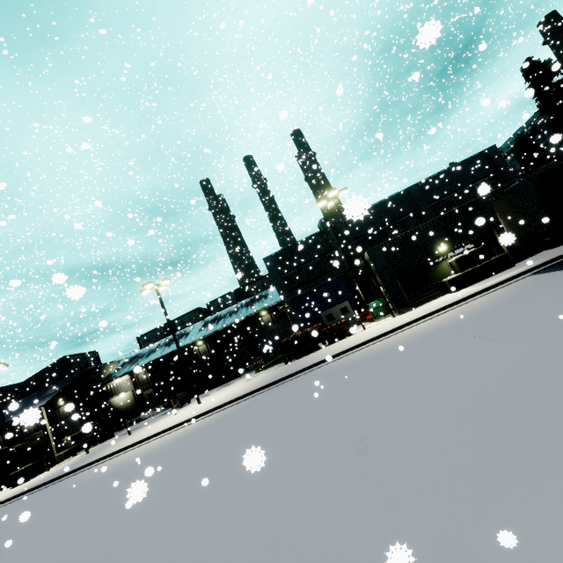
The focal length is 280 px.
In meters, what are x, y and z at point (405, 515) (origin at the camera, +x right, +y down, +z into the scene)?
(1.44, 2.70, 3.26)

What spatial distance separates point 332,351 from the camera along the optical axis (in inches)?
659

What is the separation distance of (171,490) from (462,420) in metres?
7.15

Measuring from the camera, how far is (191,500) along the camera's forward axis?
245 inches

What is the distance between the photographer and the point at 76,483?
14.0m

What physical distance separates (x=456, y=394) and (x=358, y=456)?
2330 mm

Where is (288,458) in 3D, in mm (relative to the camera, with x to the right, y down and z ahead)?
(142, 3820, 6066)

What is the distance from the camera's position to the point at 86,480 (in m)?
13.5

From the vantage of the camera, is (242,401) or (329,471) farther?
(242,401)

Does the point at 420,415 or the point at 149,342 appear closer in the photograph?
the point at 420,415

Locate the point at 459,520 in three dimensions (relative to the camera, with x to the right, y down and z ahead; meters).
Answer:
(1.83, 2.46, 2.89)

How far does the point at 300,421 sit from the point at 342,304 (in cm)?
2066

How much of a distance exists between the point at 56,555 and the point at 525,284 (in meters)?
18.1

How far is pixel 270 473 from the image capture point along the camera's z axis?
18.9ft

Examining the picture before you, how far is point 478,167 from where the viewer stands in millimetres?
27125

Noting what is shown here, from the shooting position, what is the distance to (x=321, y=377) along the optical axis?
12445 millimetres

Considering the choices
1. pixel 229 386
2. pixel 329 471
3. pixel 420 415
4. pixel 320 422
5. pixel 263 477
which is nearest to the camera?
pixel 329 471

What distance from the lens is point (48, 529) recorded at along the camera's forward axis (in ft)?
28.9

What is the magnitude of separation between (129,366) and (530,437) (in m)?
38.0

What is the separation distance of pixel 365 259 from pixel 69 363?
36.8m

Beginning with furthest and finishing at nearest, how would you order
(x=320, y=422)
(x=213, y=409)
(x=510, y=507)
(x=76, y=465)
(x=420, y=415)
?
(x=76, y=465) > (x=213, y=409) > (x=320, y=422) > (x=420, y=415) > (x=510, y=507)

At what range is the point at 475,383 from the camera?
562 centimetres

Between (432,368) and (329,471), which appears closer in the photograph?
(329,471)
